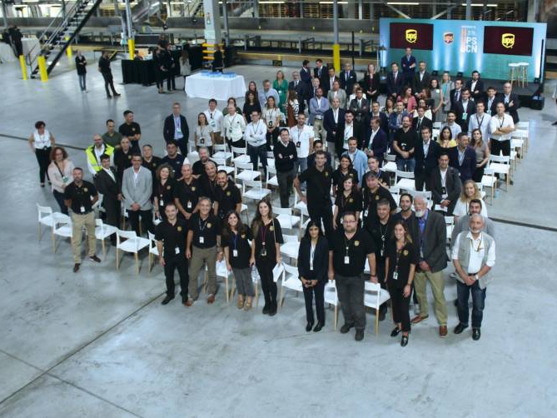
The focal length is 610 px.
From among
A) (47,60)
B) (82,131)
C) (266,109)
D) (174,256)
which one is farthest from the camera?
(47,60)

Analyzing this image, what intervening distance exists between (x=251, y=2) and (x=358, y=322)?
22631mm

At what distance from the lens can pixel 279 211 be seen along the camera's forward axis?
800 centimetres

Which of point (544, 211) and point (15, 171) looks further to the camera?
point (15, 171)

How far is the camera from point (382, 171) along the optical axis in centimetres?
912

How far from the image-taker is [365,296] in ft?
20.5

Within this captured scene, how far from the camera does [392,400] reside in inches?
208

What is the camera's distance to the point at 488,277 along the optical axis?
19.2 feet

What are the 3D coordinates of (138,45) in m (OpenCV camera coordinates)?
(-5.35, -6.26, 23.49)

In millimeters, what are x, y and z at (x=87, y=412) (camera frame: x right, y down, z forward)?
(-1683, 1798, 5434)

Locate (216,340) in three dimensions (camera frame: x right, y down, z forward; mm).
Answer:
(-636, 1355, 6333)

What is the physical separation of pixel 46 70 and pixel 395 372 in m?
20.3

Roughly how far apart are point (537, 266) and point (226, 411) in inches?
169

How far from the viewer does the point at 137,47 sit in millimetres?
23274

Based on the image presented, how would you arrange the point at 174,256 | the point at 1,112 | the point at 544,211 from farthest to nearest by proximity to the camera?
1. the point at 1,112
2. the point at 544,211
3. the point at 174,256

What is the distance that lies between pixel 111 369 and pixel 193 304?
1.33m

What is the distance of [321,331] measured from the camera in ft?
20.9

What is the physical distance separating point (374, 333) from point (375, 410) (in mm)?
1185

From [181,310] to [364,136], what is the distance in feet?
13.8

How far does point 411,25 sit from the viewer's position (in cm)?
1777

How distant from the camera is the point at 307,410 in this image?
17.3 ft

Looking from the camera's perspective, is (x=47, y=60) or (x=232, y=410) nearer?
(x=232, y=410)
